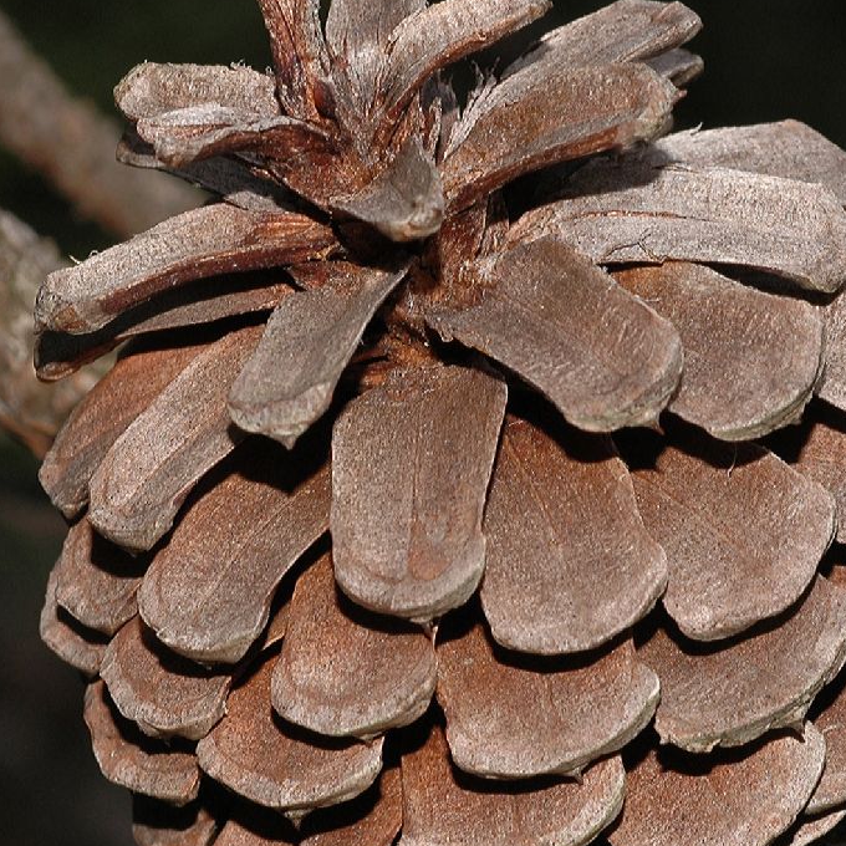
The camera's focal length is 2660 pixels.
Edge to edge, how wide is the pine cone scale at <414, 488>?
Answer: 0.4 in
